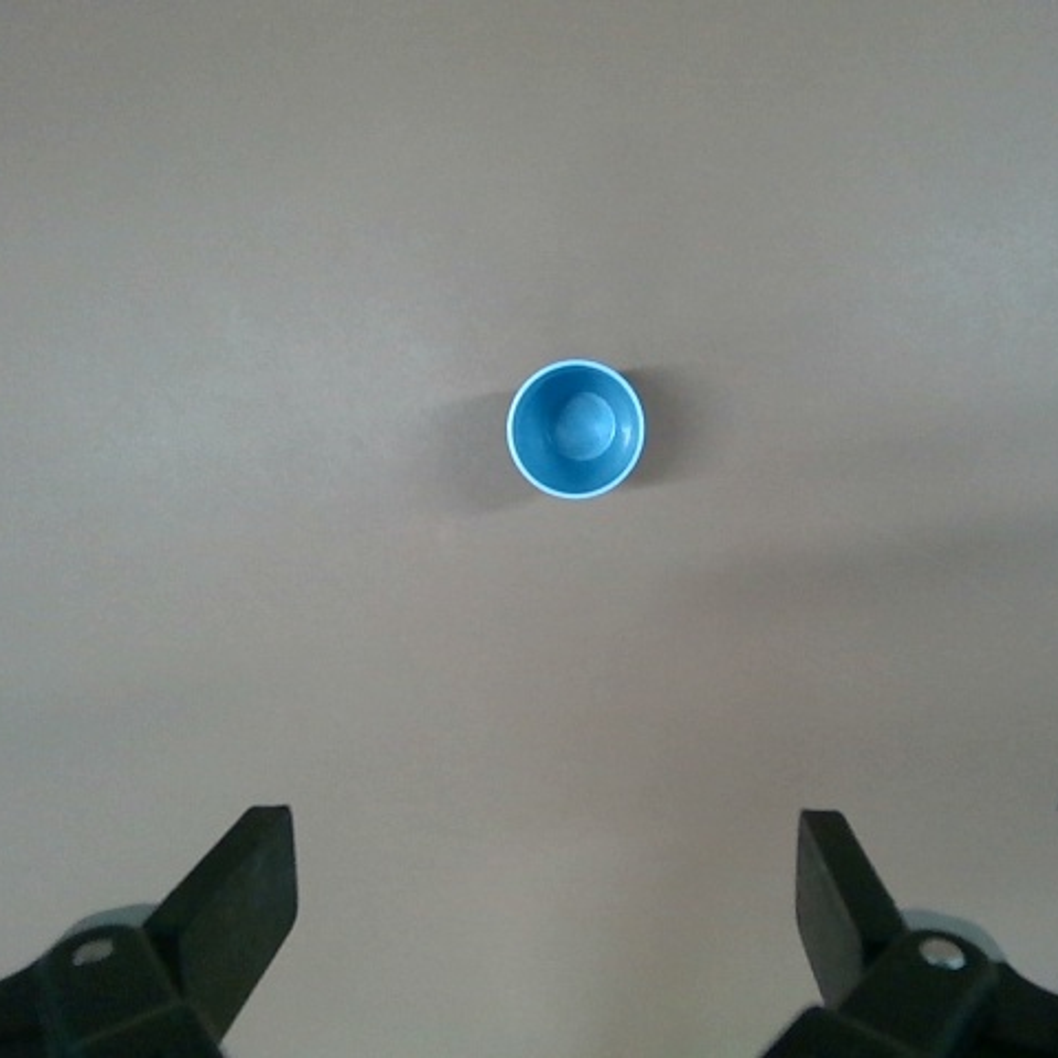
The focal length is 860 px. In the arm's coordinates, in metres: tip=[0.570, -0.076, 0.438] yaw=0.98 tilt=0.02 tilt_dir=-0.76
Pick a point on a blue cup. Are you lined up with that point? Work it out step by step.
Blue cup: pixel (576, 430)
Where the gripper would land: (588, 558)
Offset right in the image ≈ -0.006 m
Offset up in the image ≈ 0.089 m
Image right, in the arm's axes = (cos(yaw), sin(yaw)) = (cos(0.98), sin(0.98)) = (0.557, 0.830)
Image up, in the arm's axes = (-sin(yaw), cos(yaw)) = (-0.830, 0.557)
Move = offset right * image right + offset up * image up = -0.006 * (0.557, 0.830) + 0.089 * (-0.830, 0.557) = (-0.077, 0.045) m
Goal = tip + move = (0.570, -0.076) + (-0.077, 0.045) = (0.493, -0.031) m
Distance to move = sqrt((-0.077)^2 + 0.045^2) = 0.089 m
Lined up (within 0.02 m)? 0.089 >= 0.02, so no
